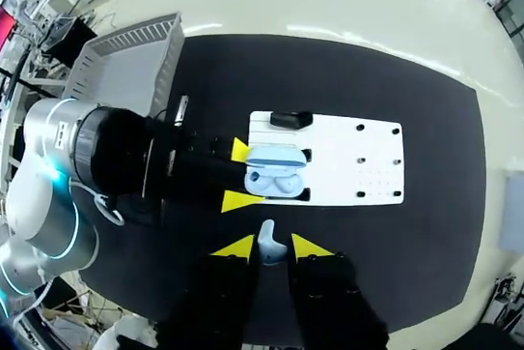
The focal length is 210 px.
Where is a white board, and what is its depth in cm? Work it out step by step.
Location: (337, 175)
Endpoints: (324, 205), (328, 116)
Apparent size = sqrt((328 - 324)**2 + (205 - 116)**2) = 89 px
True size ~ 15.6 cm
Depth = focal length * true size / apparent size = 210 * 15.6 / 89 = 36.8 cm
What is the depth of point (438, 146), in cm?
36.7
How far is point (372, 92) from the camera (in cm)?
37.1
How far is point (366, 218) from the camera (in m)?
0.344
